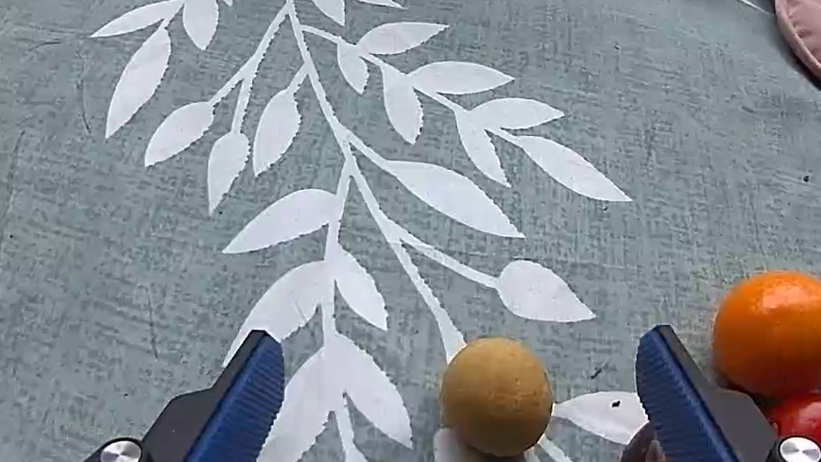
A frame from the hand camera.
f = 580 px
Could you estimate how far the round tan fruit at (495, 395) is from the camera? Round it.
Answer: roughly 5 inches
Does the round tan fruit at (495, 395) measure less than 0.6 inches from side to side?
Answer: no
